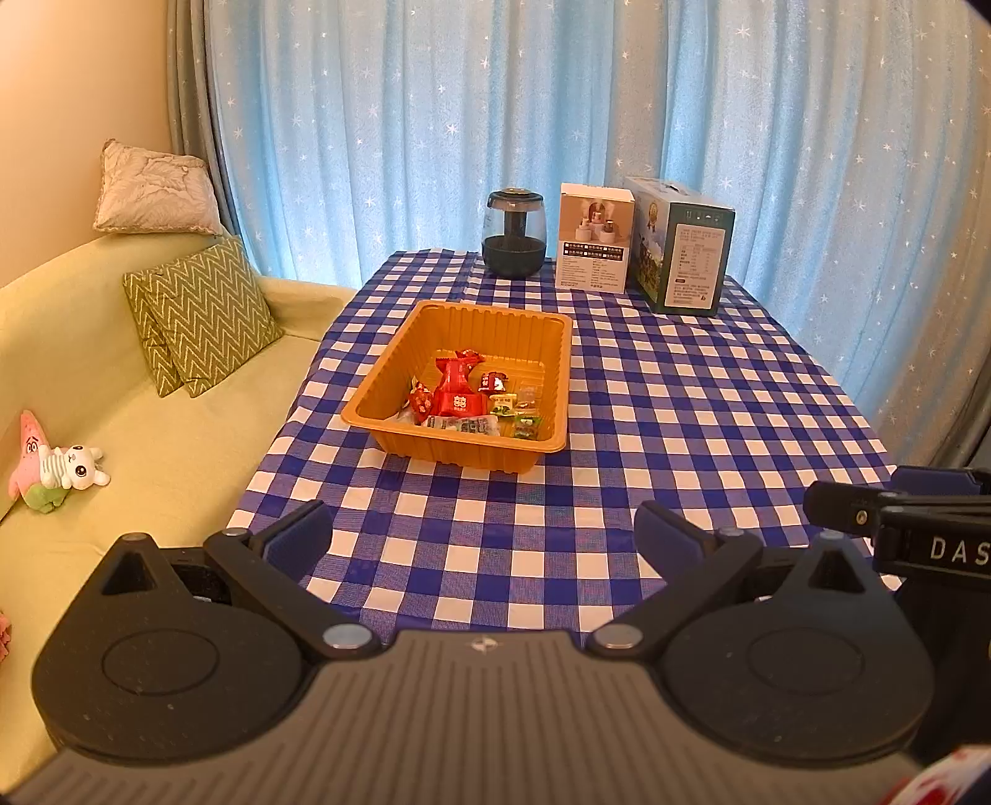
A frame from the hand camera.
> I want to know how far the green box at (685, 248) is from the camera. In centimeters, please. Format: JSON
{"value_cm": 69.1}
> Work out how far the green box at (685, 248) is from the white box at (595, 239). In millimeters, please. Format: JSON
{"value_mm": 166}
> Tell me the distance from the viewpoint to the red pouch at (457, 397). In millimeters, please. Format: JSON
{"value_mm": 515}
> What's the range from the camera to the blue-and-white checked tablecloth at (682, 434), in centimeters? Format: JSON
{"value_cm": 51.0}
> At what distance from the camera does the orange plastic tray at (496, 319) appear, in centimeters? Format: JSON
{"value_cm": 62.0}
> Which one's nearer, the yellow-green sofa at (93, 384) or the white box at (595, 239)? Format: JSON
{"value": "white box"}
